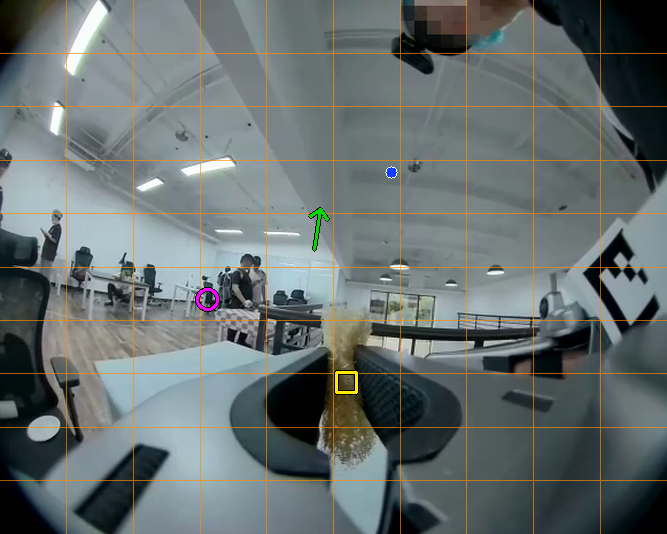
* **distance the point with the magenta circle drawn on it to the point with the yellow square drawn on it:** 5.47 metres.
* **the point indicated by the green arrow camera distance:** 1.97 metres.
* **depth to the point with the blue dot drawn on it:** 2.92 metres.
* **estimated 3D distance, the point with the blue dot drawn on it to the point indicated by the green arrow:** 1.92 metres.
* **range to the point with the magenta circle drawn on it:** 4.21 metres.
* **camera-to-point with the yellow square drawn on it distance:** 0.10 metres.
